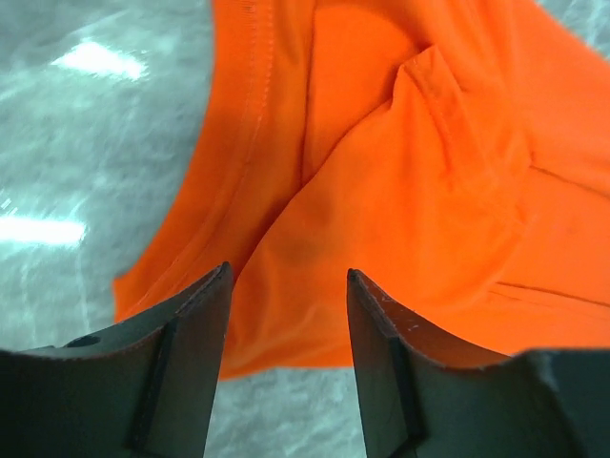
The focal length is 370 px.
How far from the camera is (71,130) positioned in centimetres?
16.1

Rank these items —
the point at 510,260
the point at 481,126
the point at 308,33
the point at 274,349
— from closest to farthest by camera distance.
the point at 308,33 < the point at 274,349 < the point at 481,126 < the point at 510,260

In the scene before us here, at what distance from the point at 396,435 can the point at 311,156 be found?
0.479ft

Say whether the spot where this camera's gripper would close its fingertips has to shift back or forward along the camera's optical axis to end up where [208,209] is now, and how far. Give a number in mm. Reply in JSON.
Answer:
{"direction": "forward", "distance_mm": 38}

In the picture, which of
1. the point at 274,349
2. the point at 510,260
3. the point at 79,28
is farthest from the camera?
the point at 510,260

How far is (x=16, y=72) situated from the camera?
0.15 m

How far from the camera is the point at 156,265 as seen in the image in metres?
0.18

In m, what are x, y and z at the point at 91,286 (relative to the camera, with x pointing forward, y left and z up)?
(0.183, 0.105, -0.027)

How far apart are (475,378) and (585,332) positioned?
42.7 cm

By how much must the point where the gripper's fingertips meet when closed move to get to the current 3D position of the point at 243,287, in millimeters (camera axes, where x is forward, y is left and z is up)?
(42, 25, -11)

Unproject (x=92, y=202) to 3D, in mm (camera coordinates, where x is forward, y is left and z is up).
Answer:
(172, 98, 13)

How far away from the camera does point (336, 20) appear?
0.596ft

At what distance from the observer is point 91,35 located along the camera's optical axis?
15.4 cm

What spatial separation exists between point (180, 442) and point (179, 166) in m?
0.13

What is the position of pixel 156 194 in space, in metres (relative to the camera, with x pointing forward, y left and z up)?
(0.182, 0.072, 0.018)

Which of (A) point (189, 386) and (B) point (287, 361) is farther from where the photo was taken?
(B) point (287, 361)

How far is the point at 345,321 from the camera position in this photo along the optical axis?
21.9 cm

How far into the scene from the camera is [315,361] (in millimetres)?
226

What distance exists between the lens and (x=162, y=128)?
175 millimetres

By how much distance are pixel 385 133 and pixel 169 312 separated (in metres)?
0.15

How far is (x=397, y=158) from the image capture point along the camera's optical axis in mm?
212

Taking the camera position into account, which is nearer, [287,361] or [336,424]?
[287,361]

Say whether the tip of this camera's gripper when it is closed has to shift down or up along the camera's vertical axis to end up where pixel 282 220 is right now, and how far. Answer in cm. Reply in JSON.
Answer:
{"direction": "up", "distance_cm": 2.3}

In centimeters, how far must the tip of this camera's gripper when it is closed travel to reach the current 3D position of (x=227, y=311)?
2.7

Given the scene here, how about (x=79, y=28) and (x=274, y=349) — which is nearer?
(x=79, y=28)

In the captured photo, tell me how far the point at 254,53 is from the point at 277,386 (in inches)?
7.85

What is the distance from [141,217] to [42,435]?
5.71 inches
